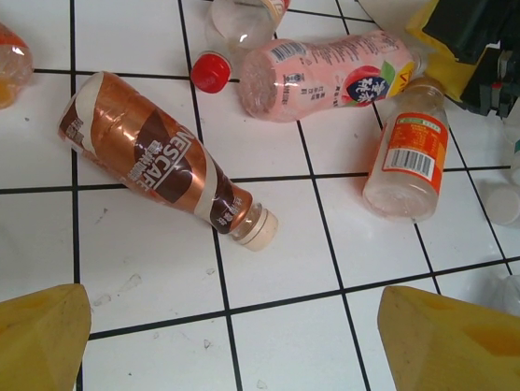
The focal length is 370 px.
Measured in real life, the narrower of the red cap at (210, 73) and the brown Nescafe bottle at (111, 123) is the red cap.
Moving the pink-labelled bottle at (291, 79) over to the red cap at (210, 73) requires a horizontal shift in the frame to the left.
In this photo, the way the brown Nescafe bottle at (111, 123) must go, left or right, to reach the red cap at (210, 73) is right.
